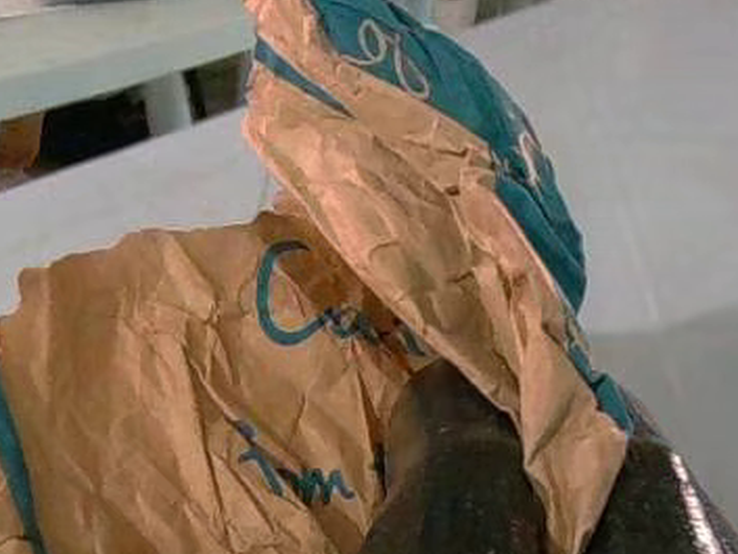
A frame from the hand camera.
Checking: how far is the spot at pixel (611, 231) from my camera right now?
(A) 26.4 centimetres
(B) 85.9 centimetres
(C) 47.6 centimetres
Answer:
A
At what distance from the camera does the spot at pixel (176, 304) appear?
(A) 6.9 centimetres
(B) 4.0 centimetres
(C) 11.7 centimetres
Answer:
C
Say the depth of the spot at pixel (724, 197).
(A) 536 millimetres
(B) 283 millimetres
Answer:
B
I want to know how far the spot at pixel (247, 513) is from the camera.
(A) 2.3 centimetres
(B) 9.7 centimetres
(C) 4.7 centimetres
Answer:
B
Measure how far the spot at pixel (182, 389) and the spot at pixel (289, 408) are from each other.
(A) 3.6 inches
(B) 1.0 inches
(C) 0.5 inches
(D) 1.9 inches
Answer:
C
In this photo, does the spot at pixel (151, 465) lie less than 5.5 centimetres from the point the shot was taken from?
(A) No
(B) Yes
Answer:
A
